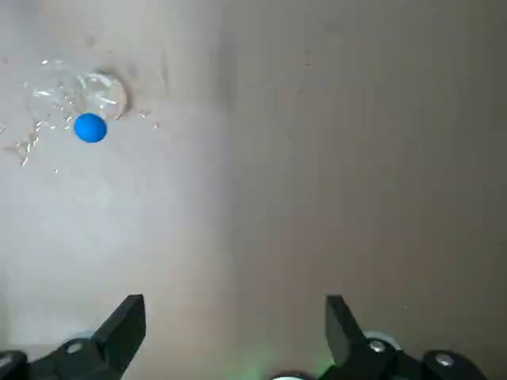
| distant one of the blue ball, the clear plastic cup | the clear plastic cup |
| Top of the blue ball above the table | 201 mm |
